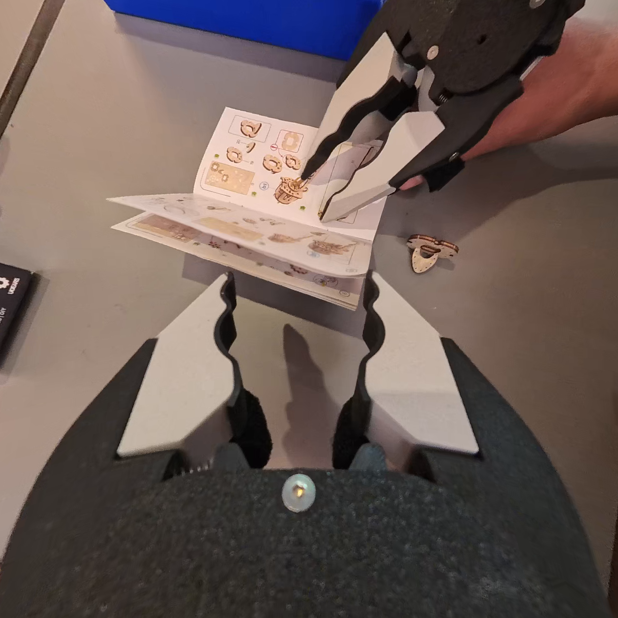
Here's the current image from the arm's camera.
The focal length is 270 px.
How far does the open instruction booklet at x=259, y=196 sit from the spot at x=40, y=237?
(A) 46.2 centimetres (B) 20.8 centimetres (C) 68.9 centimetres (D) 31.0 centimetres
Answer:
(B)
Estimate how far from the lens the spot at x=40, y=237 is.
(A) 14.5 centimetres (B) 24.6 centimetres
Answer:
(B)
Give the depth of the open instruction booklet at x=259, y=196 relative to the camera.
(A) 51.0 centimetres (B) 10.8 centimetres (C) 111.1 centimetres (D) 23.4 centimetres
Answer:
(D)
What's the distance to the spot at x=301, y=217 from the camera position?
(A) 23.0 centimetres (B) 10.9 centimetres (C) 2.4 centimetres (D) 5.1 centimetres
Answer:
(A)
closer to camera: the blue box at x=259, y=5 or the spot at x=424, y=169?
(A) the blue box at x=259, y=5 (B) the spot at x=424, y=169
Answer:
(B)
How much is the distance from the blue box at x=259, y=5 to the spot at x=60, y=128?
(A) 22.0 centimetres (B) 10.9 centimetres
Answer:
(A)
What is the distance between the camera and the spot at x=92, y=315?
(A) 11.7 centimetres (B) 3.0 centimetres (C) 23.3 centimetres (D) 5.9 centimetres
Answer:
(C)
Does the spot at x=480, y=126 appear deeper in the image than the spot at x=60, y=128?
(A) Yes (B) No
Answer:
(B)
